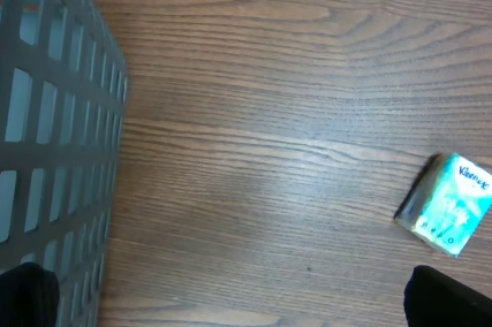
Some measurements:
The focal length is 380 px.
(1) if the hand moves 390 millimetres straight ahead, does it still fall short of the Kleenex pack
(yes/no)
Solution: No.
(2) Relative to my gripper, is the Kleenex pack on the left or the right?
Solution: Right.
